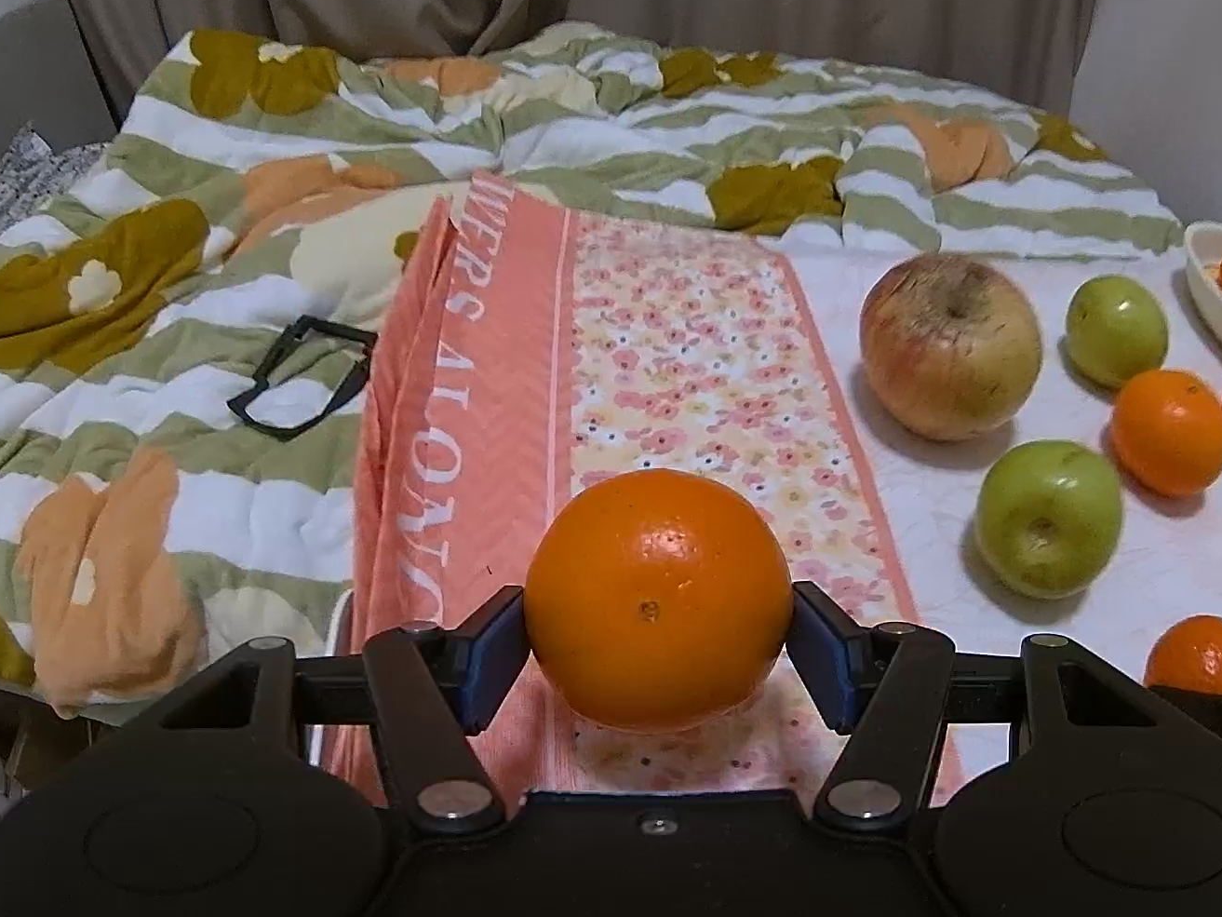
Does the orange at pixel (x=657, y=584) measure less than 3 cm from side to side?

No

